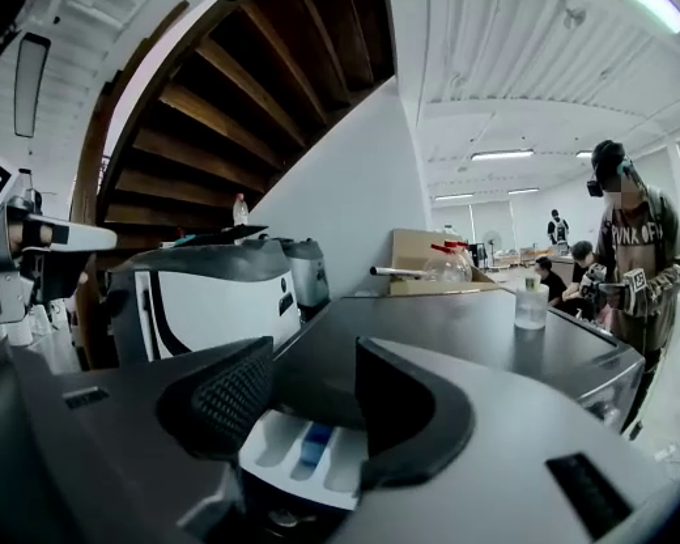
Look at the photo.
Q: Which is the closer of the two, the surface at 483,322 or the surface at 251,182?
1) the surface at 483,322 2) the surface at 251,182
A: 1
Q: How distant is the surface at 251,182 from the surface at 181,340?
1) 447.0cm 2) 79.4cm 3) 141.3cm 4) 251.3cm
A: 3
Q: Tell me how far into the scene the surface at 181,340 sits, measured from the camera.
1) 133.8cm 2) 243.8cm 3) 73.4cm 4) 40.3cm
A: 4
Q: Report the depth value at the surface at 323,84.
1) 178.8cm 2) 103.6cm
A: 2
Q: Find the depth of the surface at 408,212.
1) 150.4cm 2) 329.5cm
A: 1
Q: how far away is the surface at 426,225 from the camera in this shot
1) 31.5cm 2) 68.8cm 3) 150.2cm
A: 3
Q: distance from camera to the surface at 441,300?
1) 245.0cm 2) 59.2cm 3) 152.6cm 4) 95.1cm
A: 2
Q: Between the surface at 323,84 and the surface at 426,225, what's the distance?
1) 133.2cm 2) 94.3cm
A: 1
